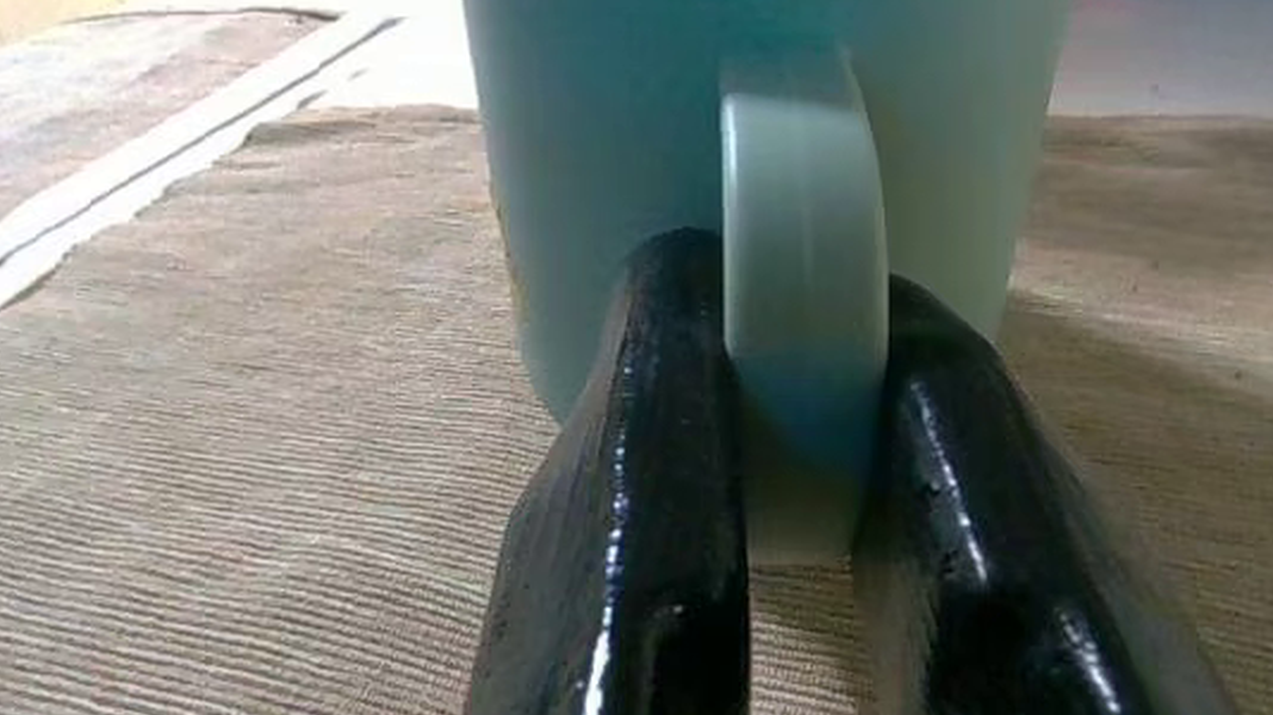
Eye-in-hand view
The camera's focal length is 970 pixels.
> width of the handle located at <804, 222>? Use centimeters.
1.2 cm
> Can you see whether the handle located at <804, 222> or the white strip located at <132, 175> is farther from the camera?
the white strip
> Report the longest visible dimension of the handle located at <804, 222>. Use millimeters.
42 mm
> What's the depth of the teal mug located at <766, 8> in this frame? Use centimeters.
8.8 cm
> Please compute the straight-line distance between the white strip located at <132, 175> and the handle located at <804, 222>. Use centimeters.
26.7 cm
